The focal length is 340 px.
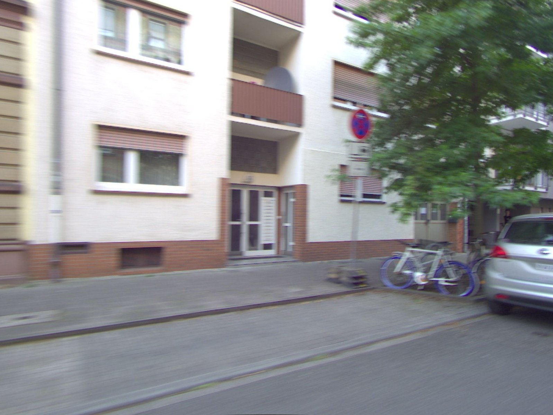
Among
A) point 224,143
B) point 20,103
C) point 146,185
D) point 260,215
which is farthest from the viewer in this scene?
point 260,215

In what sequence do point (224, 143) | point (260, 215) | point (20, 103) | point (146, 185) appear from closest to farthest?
1. point (20, 103)
2. point (146, 185)
3. point (224, 143)
4. point (260, 215)

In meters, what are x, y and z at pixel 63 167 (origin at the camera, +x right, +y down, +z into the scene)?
(-4.21, -0.76, 6.61)

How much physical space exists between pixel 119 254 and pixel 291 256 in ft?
15.2

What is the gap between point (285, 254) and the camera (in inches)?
410

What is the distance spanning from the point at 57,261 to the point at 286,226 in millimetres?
6374

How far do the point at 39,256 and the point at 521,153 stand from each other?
10.5 m

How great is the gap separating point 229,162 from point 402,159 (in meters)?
4.90

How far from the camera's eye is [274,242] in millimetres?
10764

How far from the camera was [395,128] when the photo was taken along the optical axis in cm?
819

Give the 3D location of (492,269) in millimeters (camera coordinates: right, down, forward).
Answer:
(3322, 922, 5318)

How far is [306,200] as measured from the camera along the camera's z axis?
32.1 ft

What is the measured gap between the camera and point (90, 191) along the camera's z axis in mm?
6879

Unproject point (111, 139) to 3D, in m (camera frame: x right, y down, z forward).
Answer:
(-3.51, -1.39, 7.14)

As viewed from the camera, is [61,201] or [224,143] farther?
[224,143]

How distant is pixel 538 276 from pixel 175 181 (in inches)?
280

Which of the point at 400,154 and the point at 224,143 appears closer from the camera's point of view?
the point at 400,154

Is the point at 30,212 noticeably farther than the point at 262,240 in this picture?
No

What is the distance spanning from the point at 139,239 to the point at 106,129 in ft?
7.67

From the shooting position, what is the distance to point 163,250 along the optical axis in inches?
300

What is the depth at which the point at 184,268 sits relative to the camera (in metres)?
7.90

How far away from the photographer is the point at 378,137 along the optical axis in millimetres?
8433

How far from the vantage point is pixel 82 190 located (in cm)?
681
